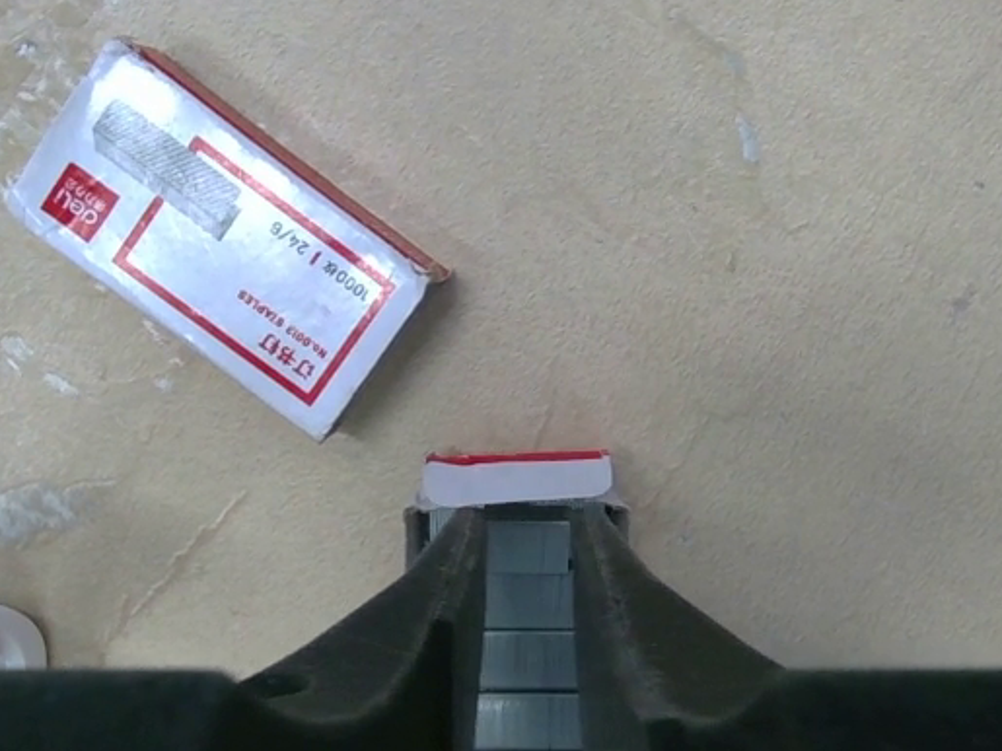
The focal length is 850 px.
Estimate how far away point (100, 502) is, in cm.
17.0
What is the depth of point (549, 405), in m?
0.168
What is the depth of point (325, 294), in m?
0.148
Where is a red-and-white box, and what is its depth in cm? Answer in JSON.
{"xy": [162, 191], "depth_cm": 14.5}
